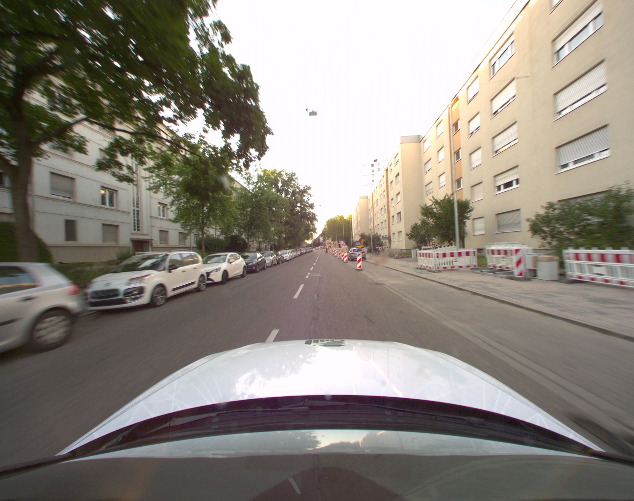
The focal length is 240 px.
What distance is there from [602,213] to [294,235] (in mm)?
66208

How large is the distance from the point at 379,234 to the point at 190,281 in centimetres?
4180

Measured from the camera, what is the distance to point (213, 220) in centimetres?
2218

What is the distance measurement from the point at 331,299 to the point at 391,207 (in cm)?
3568

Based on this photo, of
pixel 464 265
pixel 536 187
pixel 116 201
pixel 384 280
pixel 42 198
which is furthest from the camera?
pixel 116 201

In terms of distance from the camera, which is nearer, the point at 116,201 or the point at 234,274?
the point at 234,274

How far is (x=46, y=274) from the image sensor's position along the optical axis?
4.19 m

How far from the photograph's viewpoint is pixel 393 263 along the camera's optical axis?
19113mm

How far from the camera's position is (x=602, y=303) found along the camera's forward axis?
5.23 meters

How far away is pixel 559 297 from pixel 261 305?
7.56 meters

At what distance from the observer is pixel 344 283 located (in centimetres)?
1053

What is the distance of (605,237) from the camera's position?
345 inches

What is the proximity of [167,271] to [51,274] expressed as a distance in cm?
335

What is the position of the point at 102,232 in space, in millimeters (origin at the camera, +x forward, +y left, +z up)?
(20149, 17430, 1466)

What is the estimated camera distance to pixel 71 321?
4.32 metres

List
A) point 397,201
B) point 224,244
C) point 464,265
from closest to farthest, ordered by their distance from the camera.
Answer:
point 464,265
point 224,244
point 397,201

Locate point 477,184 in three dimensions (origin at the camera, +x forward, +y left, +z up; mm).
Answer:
(19767, -13288, 5416)

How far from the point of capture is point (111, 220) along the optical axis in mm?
20807

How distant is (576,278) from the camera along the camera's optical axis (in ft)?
25.8

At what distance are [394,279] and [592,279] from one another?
6262 millimetres

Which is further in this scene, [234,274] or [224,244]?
[224,244]

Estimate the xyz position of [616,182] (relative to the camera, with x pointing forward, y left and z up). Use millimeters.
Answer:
(9729, -12340, 2779)

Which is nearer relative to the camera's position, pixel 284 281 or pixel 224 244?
pixel 284 281
